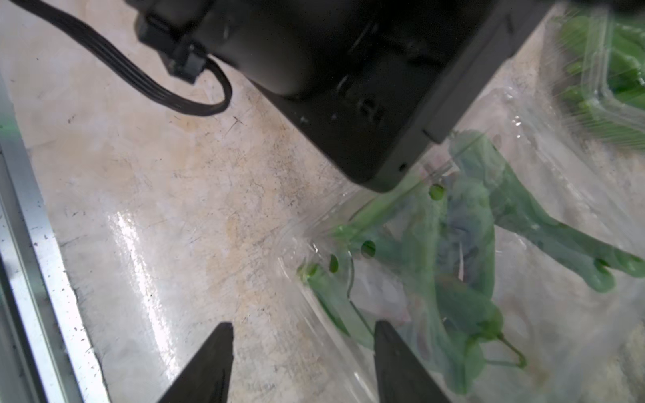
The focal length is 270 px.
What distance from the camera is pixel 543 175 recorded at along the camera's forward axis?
0.248m

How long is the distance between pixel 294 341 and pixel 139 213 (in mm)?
130

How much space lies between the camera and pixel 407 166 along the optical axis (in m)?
0.076

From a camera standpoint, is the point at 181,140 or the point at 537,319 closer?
the point at 181,140

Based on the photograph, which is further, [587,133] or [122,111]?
[587,133]

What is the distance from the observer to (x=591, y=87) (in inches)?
7.60

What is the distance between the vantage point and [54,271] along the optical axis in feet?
0.508

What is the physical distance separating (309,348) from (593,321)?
0.245 m

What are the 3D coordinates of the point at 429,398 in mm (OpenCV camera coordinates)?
(25, 43, 67)

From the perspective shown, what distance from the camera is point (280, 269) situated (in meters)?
0.186

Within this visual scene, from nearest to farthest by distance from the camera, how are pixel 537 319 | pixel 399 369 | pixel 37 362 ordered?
pixel 399 369
pixel 37 362
pixel 537 319

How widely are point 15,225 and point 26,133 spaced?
5.4 centimetres

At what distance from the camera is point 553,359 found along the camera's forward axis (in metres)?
0.237

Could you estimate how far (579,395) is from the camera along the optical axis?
241 mm

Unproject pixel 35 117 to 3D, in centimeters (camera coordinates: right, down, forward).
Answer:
(-18.3, -5.0, 15.4)

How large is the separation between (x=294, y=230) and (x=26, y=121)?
183 millimetres

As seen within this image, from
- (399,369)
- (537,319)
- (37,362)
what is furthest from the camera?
(537,319)

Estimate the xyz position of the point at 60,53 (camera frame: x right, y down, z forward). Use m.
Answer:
(-0.172, -0.090, 0.159)

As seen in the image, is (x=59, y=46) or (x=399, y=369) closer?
(x=399, y=369)

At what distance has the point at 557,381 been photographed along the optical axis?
0.776 feet

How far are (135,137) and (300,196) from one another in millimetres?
116

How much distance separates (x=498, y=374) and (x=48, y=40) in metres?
0.389

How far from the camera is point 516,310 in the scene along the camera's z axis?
0.231m
